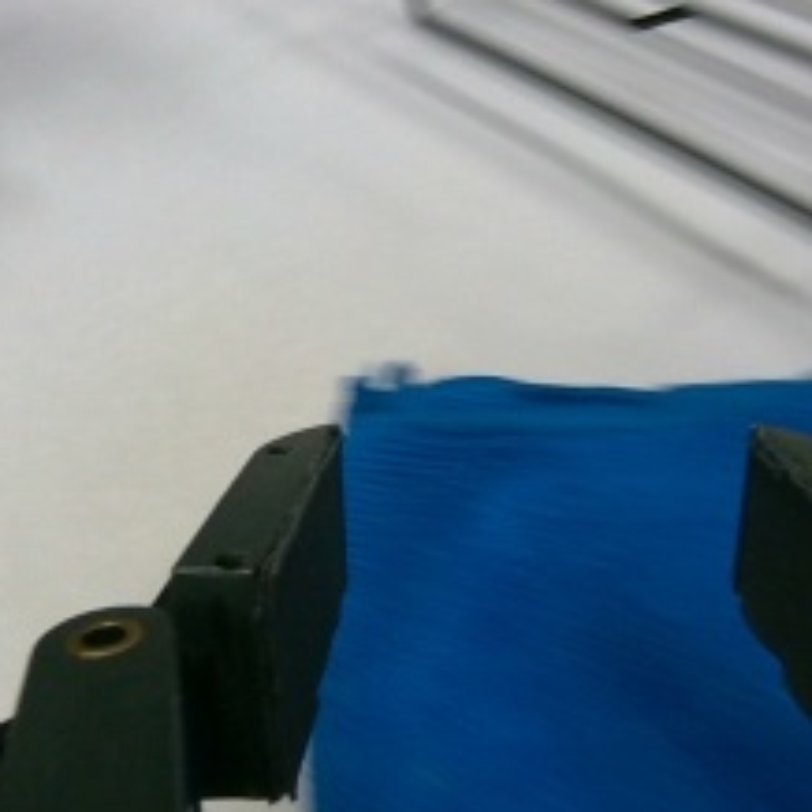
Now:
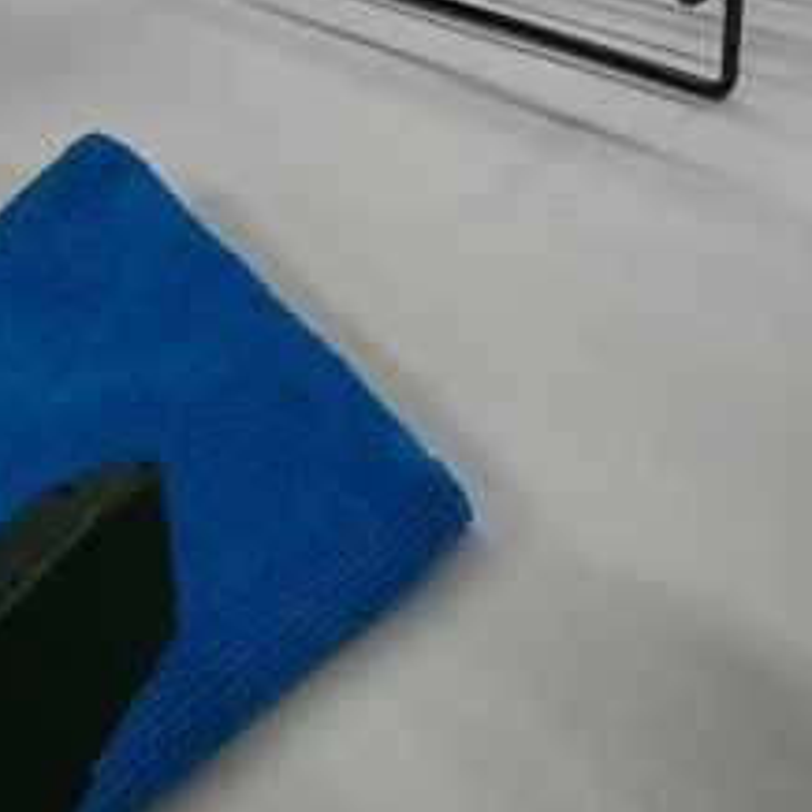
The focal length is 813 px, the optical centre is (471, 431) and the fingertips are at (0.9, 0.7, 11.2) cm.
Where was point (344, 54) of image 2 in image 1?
[508, 154]
